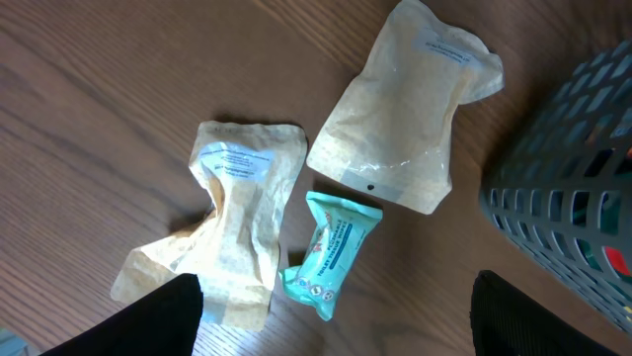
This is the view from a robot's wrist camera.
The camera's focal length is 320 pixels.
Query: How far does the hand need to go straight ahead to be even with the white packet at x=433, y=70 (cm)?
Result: 26.5 centimeters
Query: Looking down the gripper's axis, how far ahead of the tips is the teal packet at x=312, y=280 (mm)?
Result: 174 millimeters
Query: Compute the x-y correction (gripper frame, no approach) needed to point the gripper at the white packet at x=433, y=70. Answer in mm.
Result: 115 millimeters right, 28 millimeters up
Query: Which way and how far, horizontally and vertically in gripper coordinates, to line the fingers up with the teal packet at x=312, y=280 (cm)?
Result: 0.5 centimeters left, 16.2 centimeters down
